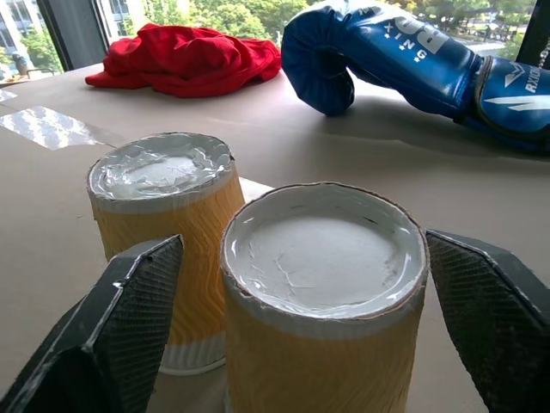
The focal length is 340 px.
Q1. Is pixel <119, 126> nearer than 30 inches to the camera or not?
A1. yes

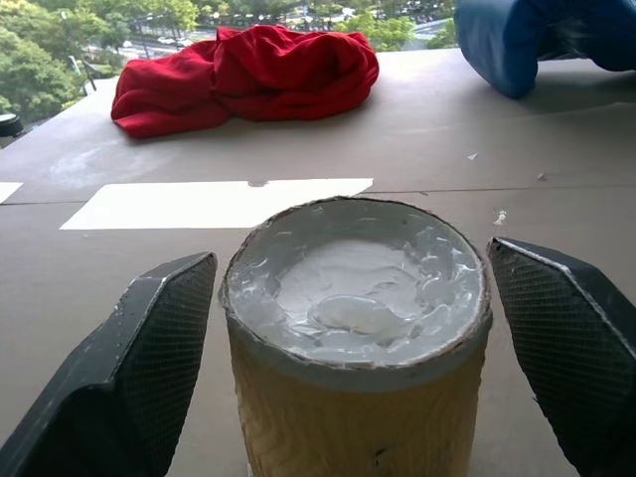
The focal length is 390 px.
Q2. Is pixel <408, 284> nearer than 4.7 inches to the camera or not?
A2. yes

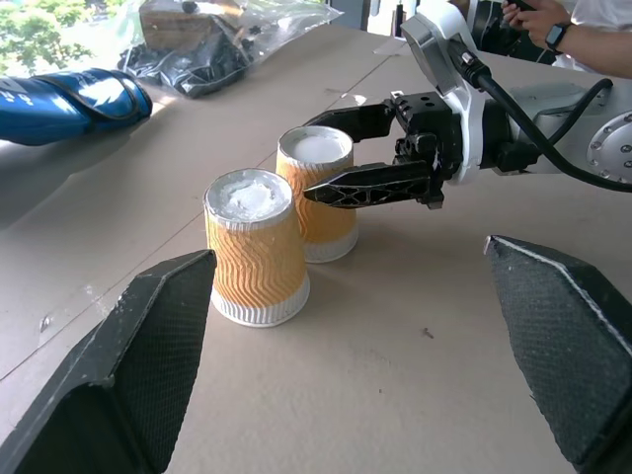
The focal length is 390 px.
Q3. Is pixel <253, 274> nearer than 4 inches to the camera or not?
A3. no

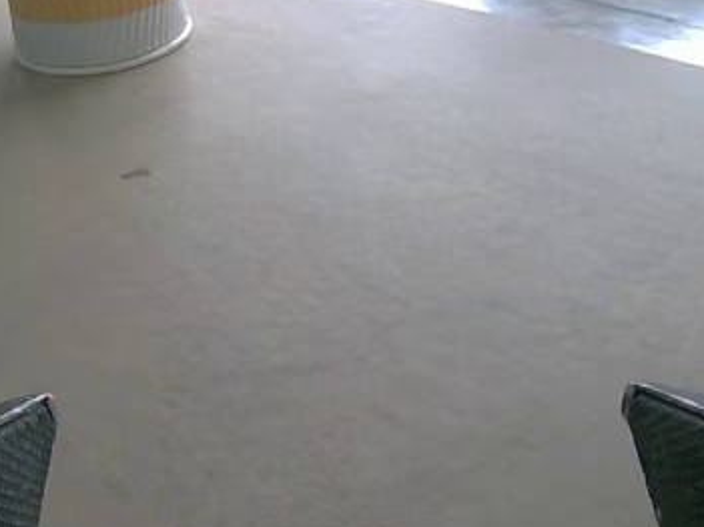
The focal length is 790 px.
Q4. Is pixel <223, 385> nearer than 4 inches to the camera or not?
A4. no

